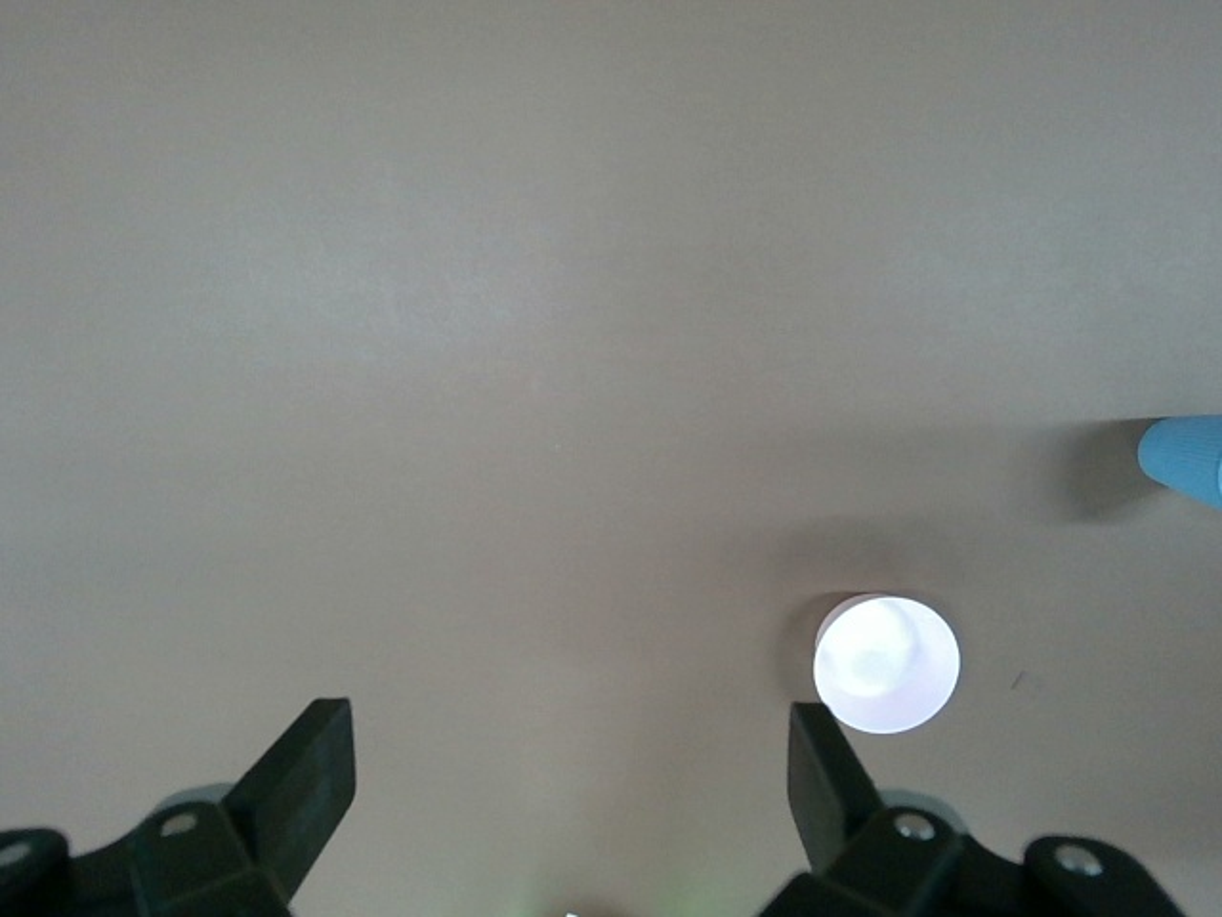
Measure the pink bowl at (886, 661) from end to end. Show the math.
Actual span ≈ 12.4 cm
Opposite edges: (814, 665), (961, 665)
Apparent span = 961 - 814 = 147 px
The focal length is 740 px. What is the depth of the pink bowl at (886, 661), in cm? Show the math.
Depth = focal length * actual span / apparent span = 740 * 12.4 / 147 = 62.4 cm
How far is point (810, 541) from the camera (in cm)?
62.9
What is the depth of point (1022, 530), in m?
0.622
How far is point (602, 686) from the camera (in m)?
0.654
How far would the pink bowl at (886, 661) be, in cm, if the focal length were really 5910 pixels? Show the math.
Depth = focal length * actual span / apparent span = 5910 * 12.4 / 147 = 498.5 cm
